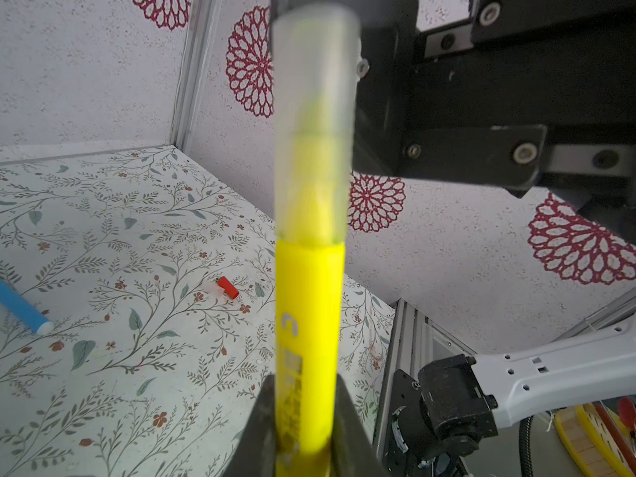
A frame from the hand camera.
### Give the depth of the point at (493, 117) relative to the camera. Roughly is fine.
About 10 centimeters

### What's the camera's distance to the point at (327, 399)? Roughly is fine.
About 6 centimeters

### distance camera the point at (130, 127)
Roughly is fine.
About 62 centimeters

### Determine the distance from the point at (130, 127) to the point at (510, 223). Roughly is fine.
About 86 centimeters

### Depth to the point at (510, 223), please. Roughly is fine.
About 54 centimeters

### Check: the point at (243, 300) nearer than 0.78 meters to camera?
Yes

